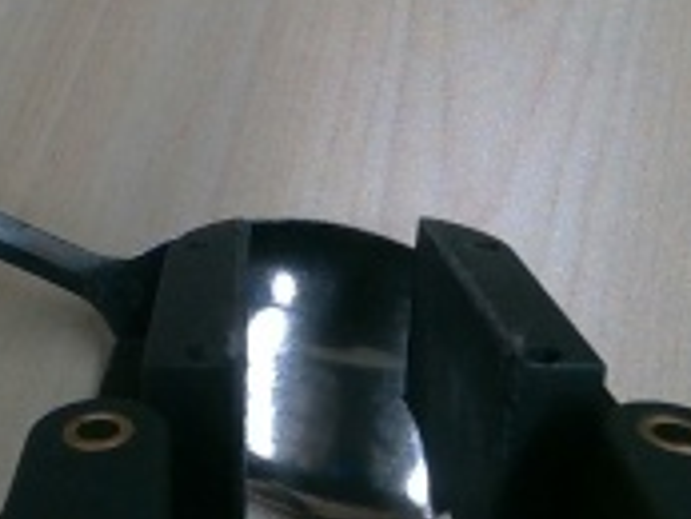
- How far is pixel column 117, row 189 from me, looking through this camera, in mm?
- 118 mm
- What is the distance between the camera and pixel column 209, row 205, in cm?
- 12 cm
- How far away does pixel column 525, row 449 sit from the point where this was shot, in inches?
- 3 in
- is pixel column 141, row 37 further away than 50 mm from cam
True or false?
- True
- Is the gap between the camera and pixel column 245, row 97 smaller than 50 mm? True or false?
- False
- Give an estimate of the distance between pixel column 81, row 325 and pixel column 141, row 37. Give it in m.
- 0.05 m
